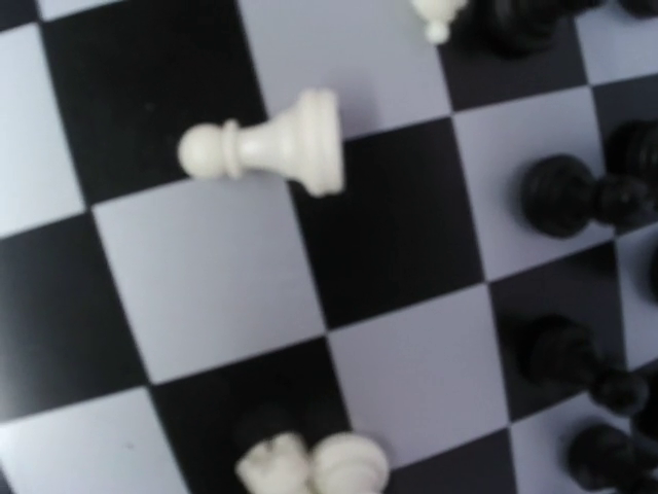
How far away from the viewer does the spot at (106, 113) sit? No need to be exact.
~8 centimeters.
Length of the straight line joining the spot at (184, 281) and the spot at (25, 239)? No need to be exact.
~3 centimeters.
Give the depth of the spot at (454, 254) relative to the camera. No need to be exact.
~9 centimeters.
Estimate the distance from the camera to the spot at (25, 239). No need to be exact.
~8 centimeters.
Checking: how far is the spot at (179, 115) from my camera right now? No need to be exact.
~8 centimeters.
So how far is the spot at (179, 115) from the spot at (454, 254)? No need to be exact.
~5 centimeters.
